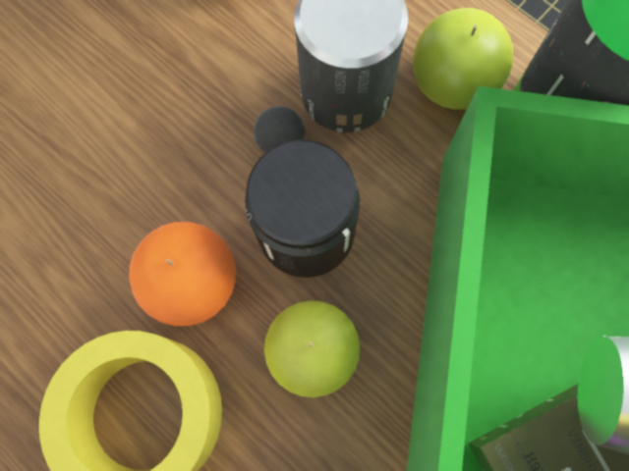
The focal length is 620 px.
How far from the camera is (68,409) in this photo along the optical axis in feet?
1.32

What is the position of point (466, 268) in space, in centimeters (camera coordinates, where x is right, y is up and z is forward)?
(8.5, -1.8, 34.5)

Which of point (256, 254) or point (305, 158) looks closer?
point (305, 158)

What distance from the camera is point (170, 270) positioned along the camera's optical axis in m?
0.40

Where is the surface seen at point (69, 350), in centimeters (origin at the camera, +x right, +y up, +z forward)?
(-18.2, -8.6, 45.8)

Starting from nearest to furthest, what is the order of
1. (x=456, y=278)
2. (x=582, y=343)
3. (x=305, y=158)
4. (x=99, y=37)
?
1. (x=456, y=278)
2. (x=305, y=158)
3. (x=582, y=343)
4. (x=99, y=37)

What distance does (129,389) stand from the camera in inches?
17.71

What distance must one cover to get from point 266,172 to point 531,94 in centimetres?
16.7

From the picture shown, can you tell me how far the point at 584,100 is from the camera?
0.37 m

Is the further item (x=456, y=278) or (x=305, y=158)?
(x=305, y=158)

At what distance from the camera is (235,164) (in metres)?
0.49

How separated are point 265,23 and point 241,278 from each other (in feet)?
0.72

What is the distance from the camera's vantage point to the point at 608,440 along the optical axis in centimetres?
34.0

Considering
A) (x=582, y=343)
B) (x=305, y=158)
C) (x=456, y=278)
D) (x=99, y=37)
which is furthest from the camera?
(x=99, y=37)

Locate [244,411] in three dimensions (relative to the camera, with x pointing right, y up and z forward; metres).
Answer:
(-0.051, -0.127, 0.444)

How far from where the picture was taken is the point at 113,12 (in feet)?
1.73

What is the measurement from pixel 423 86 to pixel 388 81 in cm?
4.4

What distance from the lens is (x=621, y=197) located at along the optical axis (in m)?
0.47

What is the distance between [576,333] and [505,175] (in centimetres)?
12.7

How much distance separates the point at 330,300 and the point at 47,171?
0.817 feet

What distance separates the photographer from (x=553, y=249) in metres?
0.47

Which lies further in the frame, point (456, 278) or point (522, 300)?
point (522, 300)

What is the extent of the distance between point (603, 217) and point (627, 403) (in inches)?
7.25
